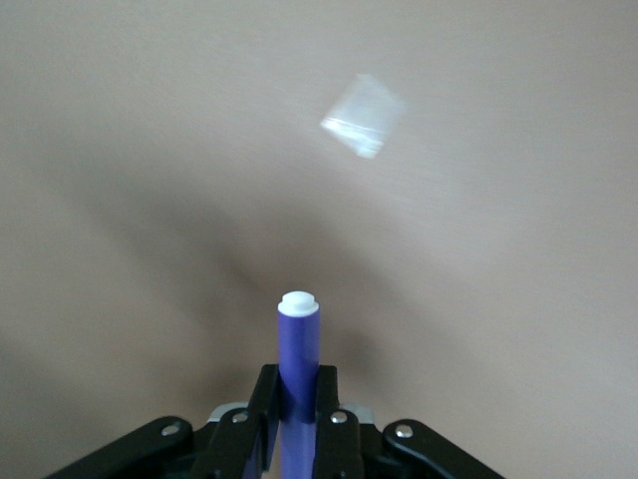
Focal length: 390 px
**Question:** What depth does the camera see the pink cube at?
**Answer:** I don't see any pink cube in this image.

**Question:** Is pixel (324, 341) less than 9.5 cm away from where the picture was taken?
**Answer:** No

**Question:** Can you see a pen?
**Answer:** Yes

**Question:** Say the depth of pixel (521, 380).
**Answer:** Maybe 19.2 cm.

